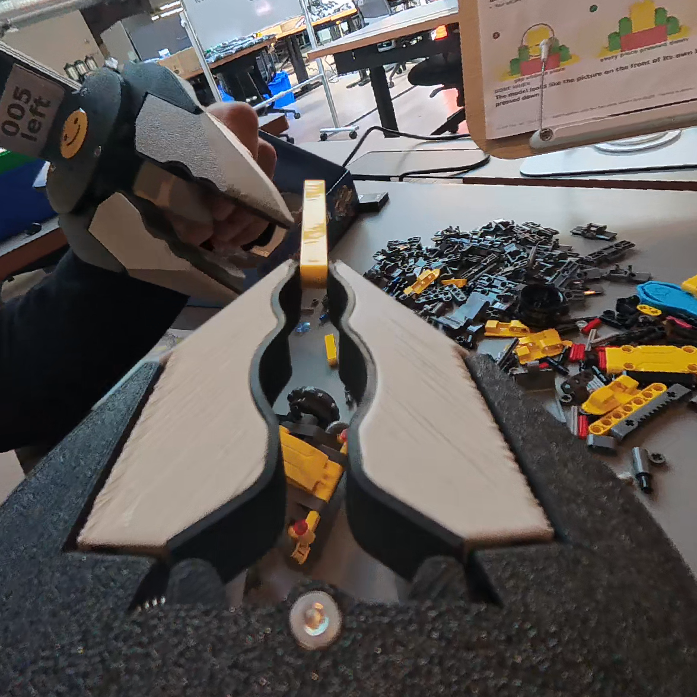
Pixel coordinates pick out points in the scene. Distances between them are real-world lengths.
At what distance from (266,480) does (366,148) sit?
2.945 ft

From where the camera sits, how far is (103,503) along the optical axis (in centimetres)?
6.7

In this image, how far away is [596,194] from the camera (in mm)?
505

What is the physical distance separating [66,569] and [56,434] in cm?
41.0

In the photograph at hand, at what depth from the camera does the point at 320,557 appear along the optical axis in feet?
0.918

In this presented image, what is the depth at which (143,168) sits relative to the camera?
225 millimetres

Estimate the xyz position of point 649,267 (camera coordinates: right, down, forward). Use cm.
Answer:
(23.7, -6.6, 39.3)

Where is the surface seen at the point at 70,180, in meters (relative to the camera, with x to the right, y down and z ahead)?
(-0.137, -0.083, 0.221)

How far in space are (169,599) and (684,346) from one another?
13.93 inches

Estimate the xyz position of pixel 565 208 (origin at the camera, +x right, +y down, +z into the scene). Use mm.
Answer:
(223, -148, 503)

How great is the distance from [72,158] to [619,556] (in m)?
0.262

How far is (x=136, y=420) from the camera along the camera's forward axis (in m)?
0.080

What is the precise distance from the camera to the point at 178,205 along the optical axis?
0.233 m

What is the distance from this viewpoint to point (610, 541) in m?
0.068

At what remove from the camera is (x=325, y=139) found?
12.378 ft

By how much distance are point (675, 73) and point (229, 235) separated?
439mm

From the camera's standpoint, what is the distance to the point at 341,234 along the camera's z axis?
60.1 cm
